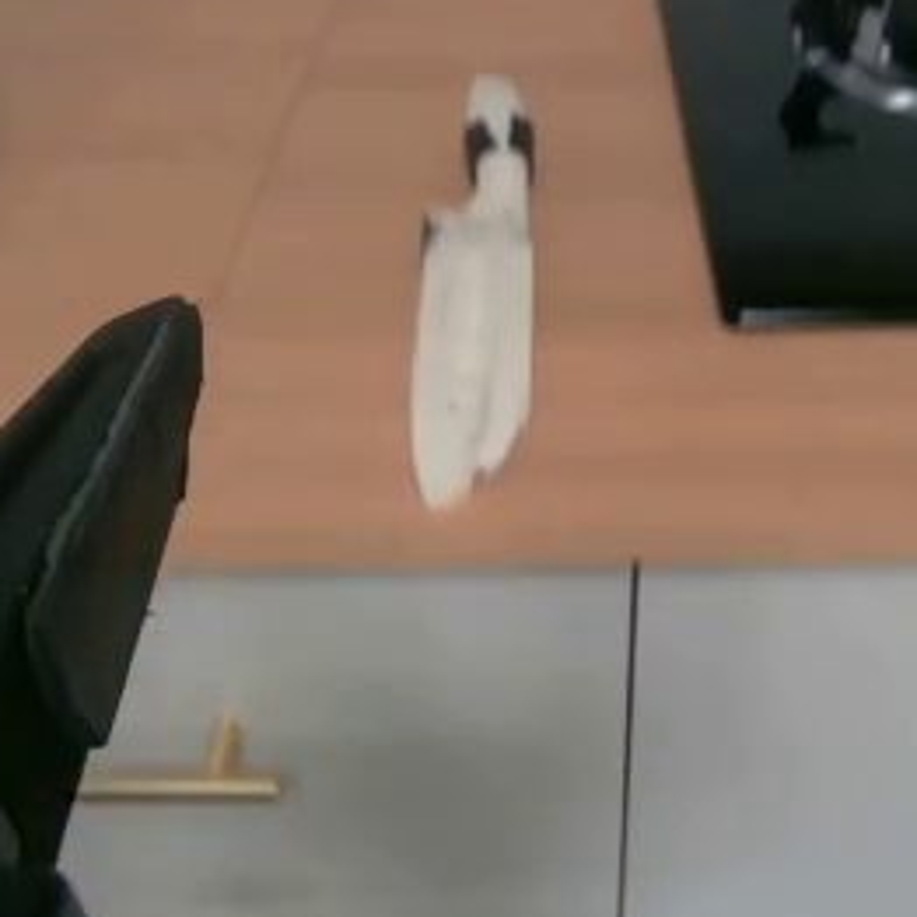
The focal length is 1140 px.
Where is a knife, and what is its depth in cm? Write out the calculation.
Position in the image: (467, 351)
Opposite edges: (419, 291), (534, 293)
Size in pixels = sqrt((534 - 419)**2 + (293 - 291)**2) = 115 px
Physical size ~ 4.0 cm
Distance = focal length * physical size / size in pixels = 1140 * 4.0 / 115 = 39.7 cm
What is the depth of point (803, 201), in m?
0.457
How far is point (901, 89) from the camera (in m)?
0.527
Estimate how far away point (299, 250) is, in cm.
43.5
